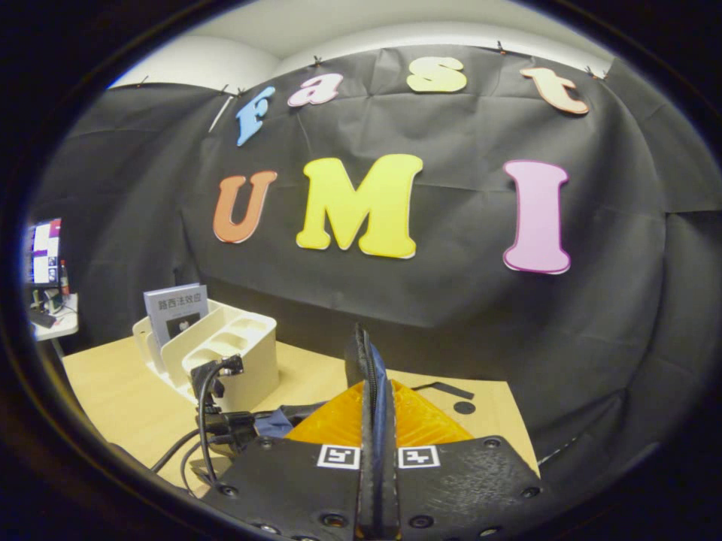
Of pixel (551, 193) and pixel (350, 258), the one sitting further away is pixel (350, 258).
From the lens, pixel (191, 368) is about 36.0 centimetres away.
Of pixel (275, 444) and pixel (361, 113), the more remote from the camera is pixel (361, 113).
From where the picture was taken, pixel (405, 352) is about 61.6 centimetres away.
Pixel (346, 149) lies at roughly 65.8 centimetres from the camera.
